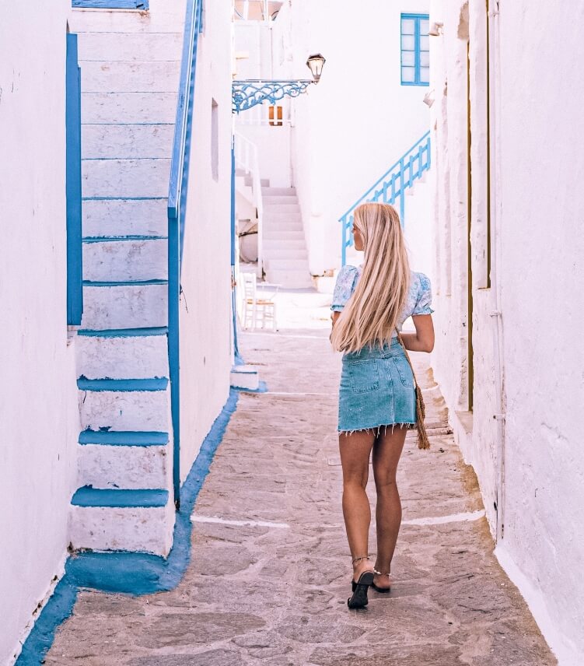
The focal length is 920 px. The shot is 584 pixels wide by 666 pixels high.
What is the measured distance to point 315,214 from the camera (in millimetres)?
21312

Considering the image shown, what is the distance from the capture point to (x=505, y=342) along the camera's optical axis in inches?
175

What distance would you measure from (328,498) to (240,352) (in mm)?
6726

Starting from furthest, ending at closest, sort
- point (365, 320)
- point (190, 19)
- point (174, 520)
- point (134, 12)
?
1. point (134, 12)
2. point (190, 19)
3. point (174, 520)
4. point (365, 320)

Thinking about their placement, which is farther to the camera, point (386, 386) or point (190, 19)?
point (190, 19)

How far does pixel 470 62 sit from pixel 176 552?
11.5ft

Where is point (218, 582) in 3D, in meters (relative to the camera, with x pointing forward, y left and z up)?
(4.30, 0.35, -1.17)

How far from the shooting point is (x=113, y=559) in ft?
13.9

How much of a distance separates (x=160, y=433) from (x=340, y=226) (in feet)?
56.3

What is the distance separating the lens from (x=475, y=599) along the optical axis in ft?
13.0

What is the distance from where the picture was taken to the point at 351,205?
71.4ft

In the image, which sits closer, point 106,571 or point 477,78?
point 106,571

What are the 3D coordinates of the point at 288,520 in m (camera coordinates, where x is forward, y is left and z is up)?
(5.32, 0.02, -1.08)

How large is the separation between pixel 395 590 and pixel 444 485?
70.5 inches

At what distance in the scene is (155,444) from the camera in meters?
4.50

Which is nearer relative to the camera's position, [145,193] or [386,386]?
[386,386]

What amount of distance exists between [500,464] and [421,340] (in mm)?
836

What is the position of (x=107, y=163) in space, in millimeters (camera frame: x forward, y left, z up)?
(6273, 1260, 1156)

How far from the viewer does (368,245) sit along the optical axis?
13.0 ft

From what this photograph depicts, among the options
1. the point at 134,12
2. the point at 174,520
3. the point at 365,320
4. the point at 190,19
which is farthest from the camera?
the point at 134,12

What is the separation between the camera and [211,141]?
8062mm

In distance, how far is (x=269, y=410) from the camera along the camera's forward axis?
8.45 metres

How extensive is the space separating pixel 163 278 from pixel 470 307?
97.2 inches
